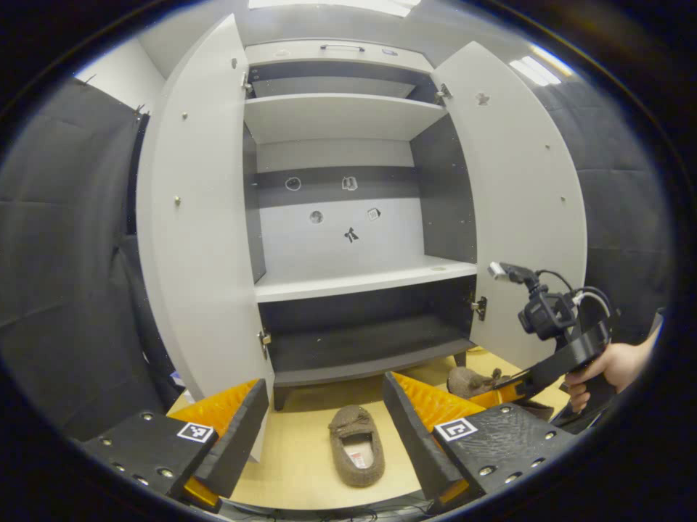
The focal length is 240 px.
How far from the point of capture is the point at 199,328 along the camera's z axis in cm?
16.1

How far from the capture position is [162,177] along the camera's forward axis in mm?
116

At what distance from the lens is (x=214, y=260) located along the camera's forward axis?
0.718 feet

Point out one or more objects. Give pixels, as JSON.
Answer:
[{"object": "white shoe cabinet", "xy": [354, 279]}]

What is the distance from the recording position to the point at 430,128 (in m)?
0.530

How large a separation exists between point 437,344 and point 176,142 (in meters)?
0.641

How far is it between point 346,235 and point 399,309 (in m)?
0.318

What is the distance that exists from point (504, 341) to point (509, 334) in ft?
0.081

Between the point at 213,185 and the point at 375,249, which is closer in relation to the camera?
the point at 213,185

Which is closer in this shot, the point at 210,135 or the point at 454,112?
the point at 210,135

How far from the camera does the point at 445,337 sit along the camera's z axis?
21.58 inches

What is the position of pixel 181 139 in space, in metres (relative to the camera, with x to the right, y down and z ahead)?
(-0.138, -0.121, 0.133)

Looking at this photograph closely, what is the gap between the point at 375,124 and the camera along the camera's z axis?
0.523 meters

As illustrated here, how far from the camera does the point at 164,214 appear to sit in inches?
4.84

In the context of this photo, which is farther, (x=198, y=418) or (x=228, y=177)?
(x=228, y=177)

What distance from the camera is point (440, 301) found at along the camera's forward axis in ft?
2.138

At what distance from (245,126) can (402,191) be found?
1.636ft

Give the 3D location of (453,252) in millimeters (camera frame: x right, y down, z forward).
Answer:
(276, -25, 564)
